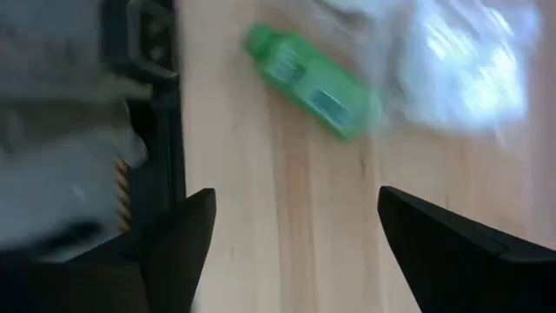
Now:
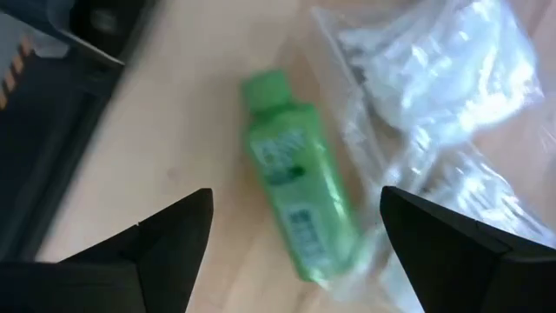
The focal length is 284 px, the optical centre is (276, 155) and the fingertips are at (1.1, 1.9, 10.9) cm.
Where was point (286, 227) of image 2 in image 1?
[314, 109]
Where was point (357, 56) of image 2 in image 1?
out of view
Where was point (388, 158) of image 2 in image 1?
[356, 31]
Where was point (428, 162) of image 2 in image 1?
[386, 19]
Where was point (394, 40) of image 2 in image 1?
out of view
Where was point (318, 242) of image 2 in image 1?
[336, 104]
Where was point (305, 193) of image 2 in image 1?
[312, 80]
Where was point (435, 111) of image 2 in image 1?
out of view
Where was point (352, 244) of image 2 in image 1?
[361, 94]
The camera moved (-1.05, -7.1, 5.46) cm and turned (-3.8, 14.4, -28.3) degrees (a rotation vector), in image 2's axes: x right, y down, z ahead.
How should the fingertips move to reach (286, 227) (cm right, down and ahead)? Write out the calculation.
Same point in image 1: (314, 109)
Lens distortion: small
With the camera's turn undone = (314, 109) rotated by (3.8, -14.4, 28.3) degrees = (267, 97)
Parallax in y = 97 − 227 = -130 px
Pixels from centre = 97 − 155 = -58 px
Depth = (focal length × move down − pixels from centre × move ahead) ÷ parallax = (284 × (-7.1) − (-58) × 5.46) ÷ (-130) = (-2016.4 − (-316.68)) ÷ (-130) = -1699.72 ÷ (-130) = 13.1 cm
Right of the camera = (x − centre x) × depth ÷ focal length = (286 − 276) × 13.1 ÷ 284 = 0.5 cm
Down from the camera = (y − centre y) × depth ÷ focal length = (227 − 155) × 13.1 ÷ 284 = 3.3 cm
From the fingertips = (right, down, depth) − fingertips = (0.5, 3.3, 13.1) − (1.1, 1.9, 10.9) = (-0.6, 1.4, 2.2) cm
Between the fingers? no
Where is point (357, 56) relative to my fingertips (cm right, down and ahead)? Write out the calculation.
Same point in image 1: out of view, so can't triangulate
Depth by eye ≈ 13.7 cm
Right of the camera = (x − centre x) × depth ÷ focal length = (357 − 276) × 13.7 ÷ 284 = 3.9 cm
Down from the camera = (y − centre y) × depth ÷ focal length = (56 − 155) × 13.7 ÷ 284 = -4.8 cm
From the fingertips = (right, down, depth) − fingertips = (3.9, -4.8, 13.7) − (1.1, 1.9, 10.9) = (2.8, -6.7, 2.8) cm
Between the fingers? no
